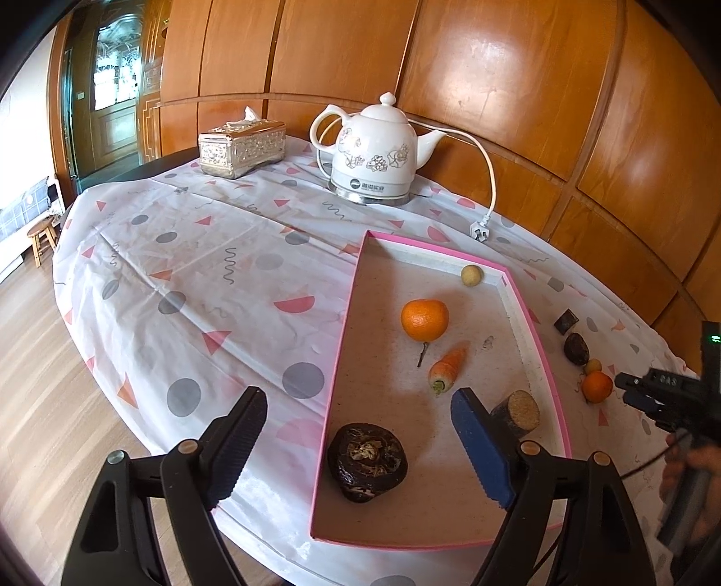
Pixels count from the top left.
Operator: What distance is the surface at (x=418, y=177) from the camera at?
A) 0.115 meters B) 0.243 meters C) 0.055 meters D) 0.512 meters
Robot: D
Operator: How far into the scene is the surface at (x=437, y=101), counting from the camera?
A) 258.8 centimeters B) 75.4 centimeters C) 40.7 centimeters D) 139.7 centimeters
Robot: C
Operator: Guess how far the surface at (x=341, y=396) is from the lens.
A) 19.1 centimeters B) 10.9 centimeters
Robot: A
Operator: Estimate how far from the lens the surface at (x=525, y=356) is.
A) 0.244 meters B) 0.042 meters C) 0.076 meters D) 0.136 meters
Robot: A
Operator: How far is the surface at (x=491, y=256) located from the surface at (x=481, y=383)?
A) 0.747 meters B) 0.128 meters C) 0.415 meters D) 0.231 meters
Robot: D
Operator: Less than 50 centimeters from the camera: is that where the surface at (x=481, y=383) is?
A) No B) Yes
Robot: B
